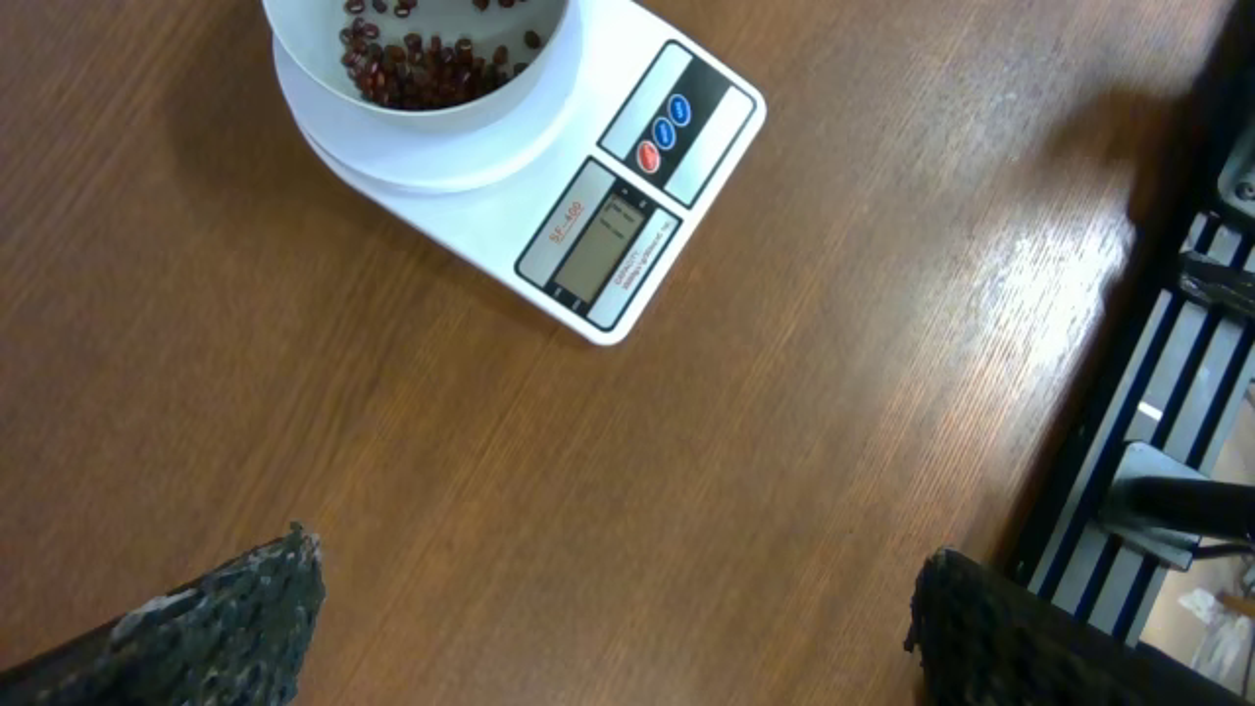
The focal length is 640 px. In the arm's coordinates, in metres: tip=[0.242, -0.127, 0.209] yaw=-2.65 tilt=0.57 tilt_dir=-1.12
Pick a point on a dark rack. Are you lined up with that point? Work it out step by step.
Dark rack: at (1177, 395)
Going straight down, the gripper lands at: (613, 474)
Error right in the image ≈ 0.284 m
Error up in the image ≈ 0.042 m
Image right, in the arm's axes = (cos(yaw), sin(yaw)) = (cos(-2.65), sin(-2.65)) = (-0.882, -0.472)
Image up, in the arm's axes = (-sin(yaw), cos(yaw)) = (0.472, -0.882)
Move = error right × image right + error up × image up = 0.284 × (-0.882, -0.472) + 0.042 × (0.472, -0.882) = (-0.231, -0.171) m
Goal = tip + move = (0.242, -0.127) + (-0.231, -0.171) = (0.011, -0.298) m
Distance to move = √((-0.231)² + (-0.171)²) = 0.287 m
Lined up (within 0.02 m)? 0.287 ≥ 0.02, so no
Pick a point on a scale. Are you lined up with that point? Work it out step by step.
Scale: at (632, 197)
Going straight down, the gripper lands at: (613, 474)
Error right in the image ≈ 0.007 m
Error up in the image ≈ 0.134 m
Image right, in the arm's axes = (cos(yaw), sin(yaw)) = (cos(-2.65), sin(-2.65)) = (-0.882, -0.472)
Image up, in the arm's axes = (-sin(yaw), cos(yaw)) = (0.472, -0.882)
Move = error right × image right + error up × image up = 0.007 × (-0.882, -0.472) + 0.134 × (0.472, -0.882) = (0.057, -0.121) m
Goal = tip + move = (0.242, -0.127) + (0.057, -0.121) = (0.299, -0.248) m
Distance to move = √(0.057² + (-0.121)²) = 0.134 m
Lined up (within 0.02 m)? 0.134 ≥ 0.02, so no
